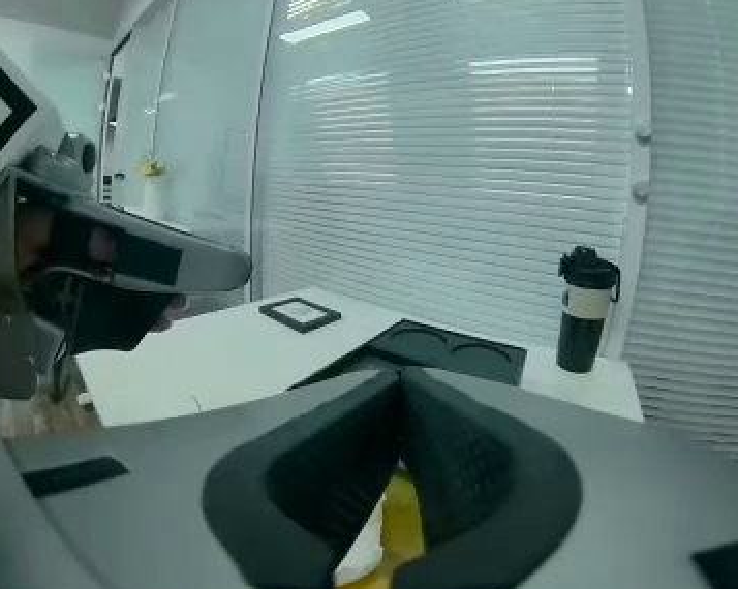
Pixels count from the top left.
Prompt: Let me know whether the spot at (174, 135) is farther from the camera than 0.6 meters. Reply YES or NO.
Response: YES

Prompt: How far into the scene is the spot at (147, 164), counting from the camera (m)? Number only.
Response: 1.32

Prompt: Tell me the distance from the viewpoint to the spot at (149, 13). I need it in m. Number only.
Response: 1.52

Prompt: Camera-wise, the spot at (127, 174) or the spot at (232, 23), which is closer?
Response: spot at (232, 23)

